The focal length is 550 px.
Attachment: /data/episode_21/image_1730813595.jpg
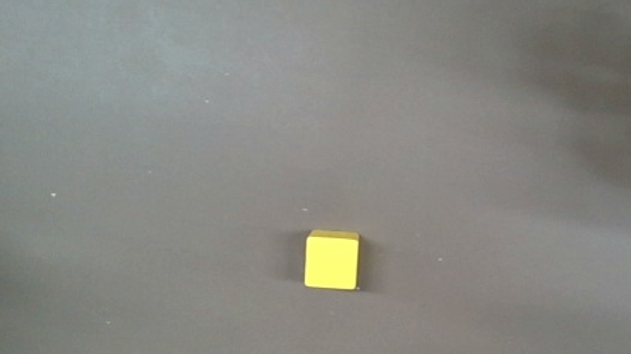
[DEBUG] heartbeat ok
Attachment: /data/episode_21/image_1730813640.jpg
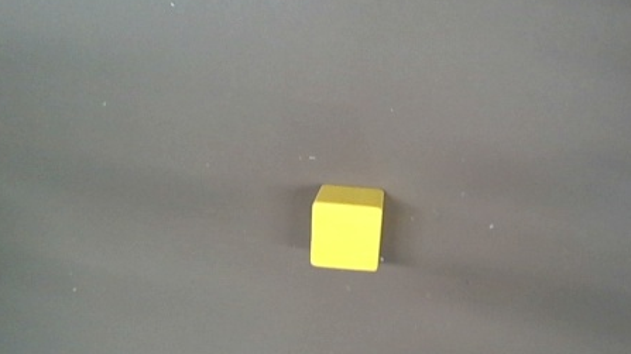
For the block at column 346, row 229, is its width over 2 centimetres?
yes
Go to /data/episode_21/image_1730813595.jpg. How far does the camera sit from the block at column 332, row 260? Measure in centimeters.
52.9
